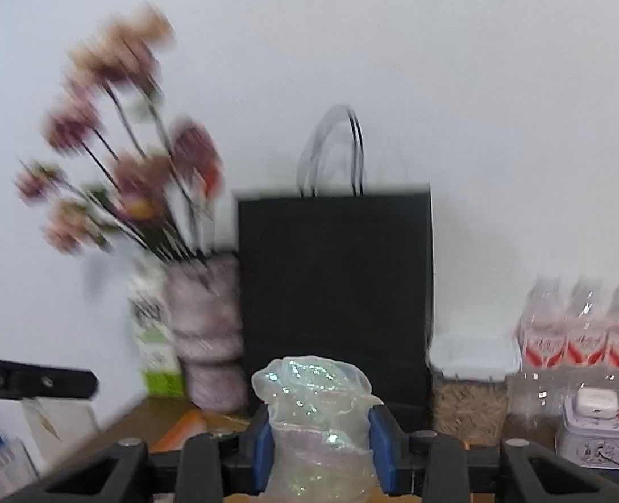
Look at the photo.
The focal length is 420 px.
Looking at this photo, what's the depth of the crumpled iridescent plastic wrapper @ (x=316, y=439)?
A) 1.3 inches B) 2.5 inches C) 4.9 inches D) 9.6 inches
C
How far into the scene is the small tin @ (x=595, y=433), counting from the camera?
A) 15.4 inches B) 6.1 inches C) 9.7 inches D) 24.4 inches
A
Between the point at (x=68, y=120) and the point at (x=405, y=395), which is nearer the lens?
A) the point at (x=68, y=120) B) the point at (x=405, y=395)
A
How far is the small tin @ (x=595, y=433) away from the crumpled iridescent plastic wrapper @ (x=316, y=439)?
A) 38.5 inches B) 18.1 inches
B
Answer this for the image: the point at (x=233, y=40) closer to the camera than the point at (x=611, y=345)?
A) Yes B) No
B
